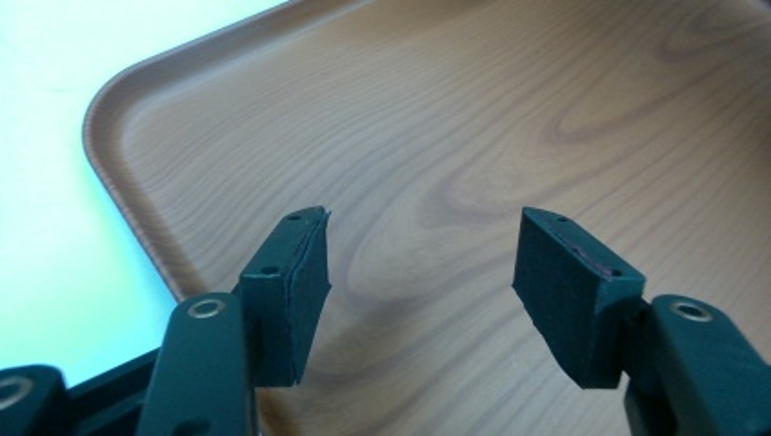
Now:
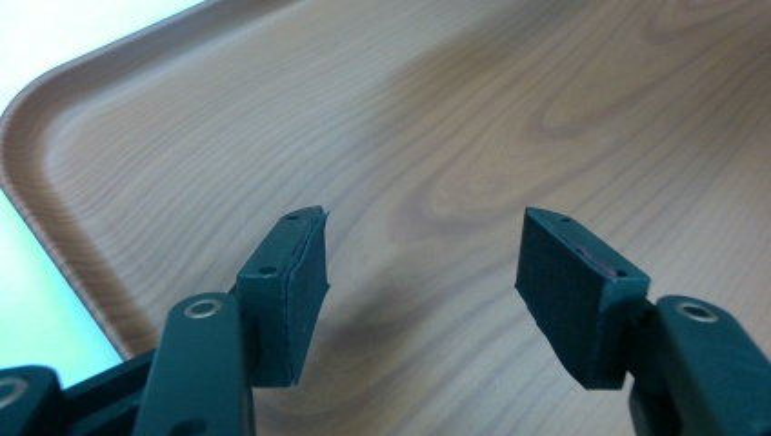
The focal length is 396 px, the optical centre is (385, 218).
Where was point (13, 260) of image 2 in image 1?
[92, 223]
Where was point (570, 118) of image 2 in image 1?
[585, 125]
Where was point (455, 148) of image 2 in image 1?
[478, 146]
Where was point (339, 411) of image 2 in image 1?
[367, 373]
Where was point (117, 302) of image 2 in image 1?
[177, 263]
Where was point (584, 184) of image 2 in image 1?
[598, 184]
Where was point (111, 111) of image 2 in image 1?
[177, 102]
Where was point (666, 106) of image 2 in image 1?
[678, 117]
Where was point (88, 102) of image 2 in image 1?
[158, 94]
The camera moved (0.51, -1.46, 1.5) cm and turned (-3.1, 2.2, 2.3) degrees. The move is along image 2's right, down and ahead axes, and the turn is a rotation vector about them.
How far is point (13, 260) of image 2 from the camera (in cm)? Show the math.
Same point in image 1: (92, 223)
Lens distortion: small
Without the rotation = (92, 223) rotated by (3.1, -2.2, -2.3) degrees = (68, 214)
Shift in x = 68 - 13 = 55 px
Pixels from centre = 68 - 385 = -317 px
Depth = (focal length × move right - pixels from centre × move ahead) / shift = (396 × 0.51 - (-317) × 1.5) / 55 = (201.96 - (-475.5)) / 55 = 677.46 / 55 = 12.3 cm
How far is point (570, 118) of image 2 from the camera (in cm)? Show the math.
Same point in image 1: (585, 125)
Lens distortion: small
Without the rotation = (585, 125) rotated by (3.1, -2.2, -2.3) degrees = (565, 96)
Shift in y = 96 - 118 = -22 px
Pixels from centre = 96 - 218 = -122 px
Depth = (focal length × move down - pixels from centre × move ahead) / shift = (396 × (-1.46) - (-122) × 1.5) / (-22) = (-578.16 - (-183)) / (-22) = -395.16 / (-22) = 18.0 cm
